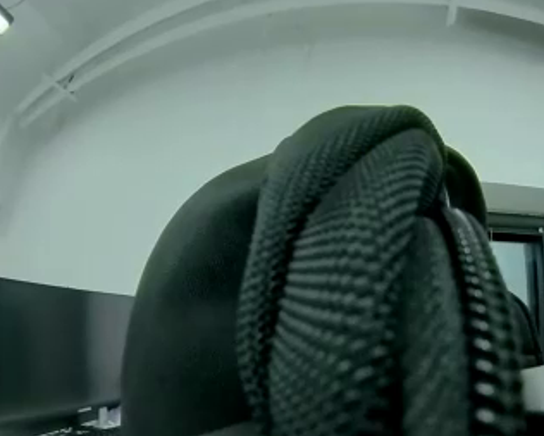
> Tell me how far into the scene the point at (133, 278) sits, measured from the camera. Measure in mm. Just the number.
1346
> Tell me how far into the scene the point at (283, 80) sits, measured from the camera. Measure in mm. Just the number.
1483
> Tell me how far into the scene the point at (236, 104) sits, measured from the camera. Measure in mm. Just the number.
1525
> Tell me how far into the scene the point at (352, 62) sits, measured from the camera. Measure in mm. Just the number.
1378
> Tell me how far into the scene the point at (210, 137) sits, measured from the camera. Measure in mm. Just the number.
1491
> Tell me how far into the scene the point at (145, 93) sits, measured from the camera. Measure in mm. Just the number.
1970
